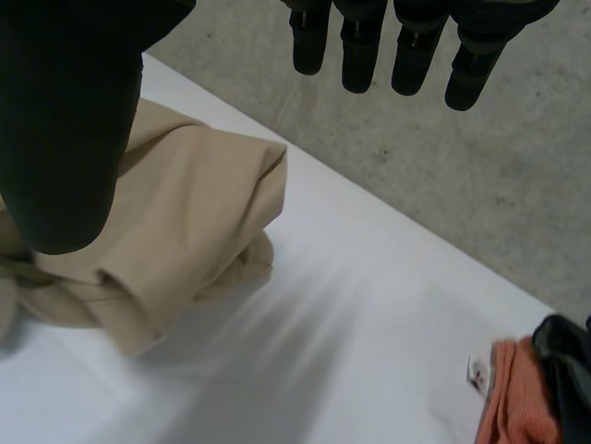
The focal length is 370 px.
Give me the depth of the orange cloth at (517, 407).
0.310 m.
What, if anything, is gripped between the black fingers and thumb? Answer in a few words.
Nothing is gripped
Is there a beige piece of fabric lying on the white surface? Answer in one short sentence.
Yes, a beige piece of fabric lies on the white surface.
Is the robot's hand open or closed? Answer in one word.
Open
